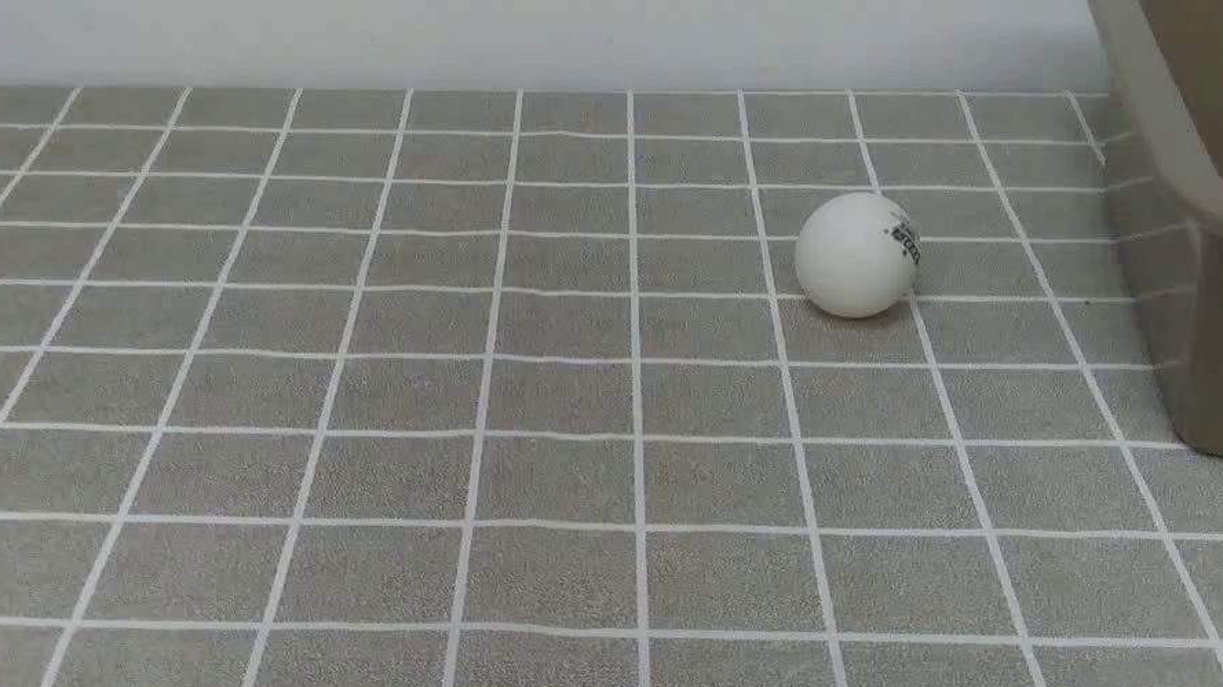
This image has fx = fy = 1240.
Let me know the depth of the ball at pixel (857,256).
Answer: 0.411 m
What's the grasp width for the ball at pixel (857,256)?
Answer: 0.041 m
